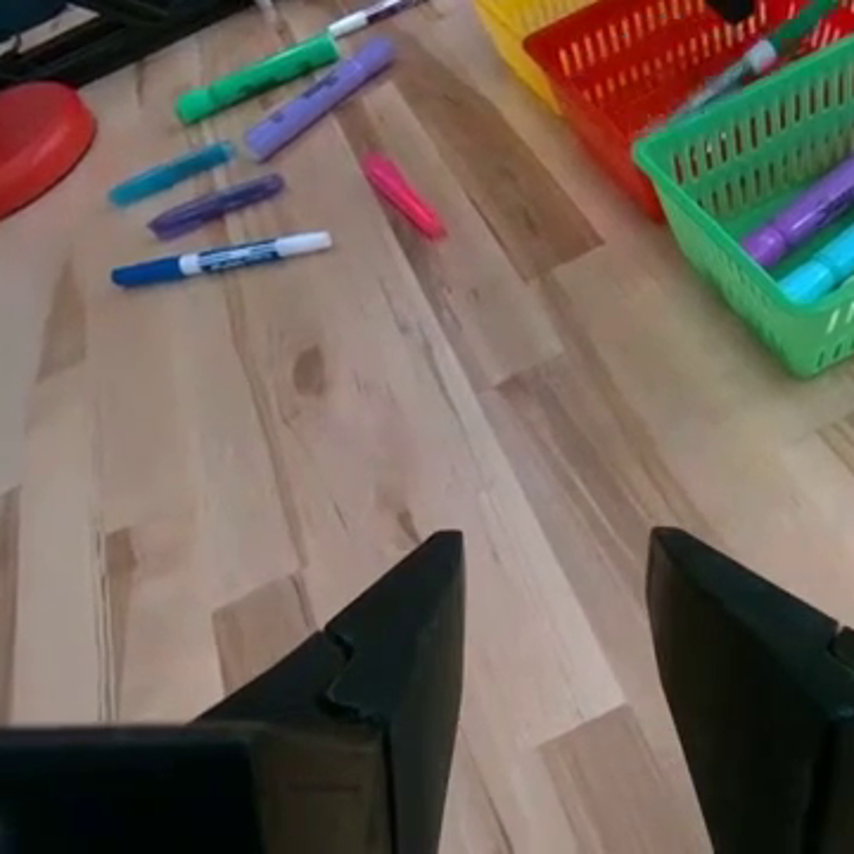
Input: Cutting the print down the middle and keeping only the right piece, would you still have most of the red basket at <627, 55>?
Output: Yes
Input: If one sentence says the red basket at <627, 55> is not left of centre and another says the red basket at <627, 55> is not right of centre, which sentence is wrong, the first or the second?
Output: The second
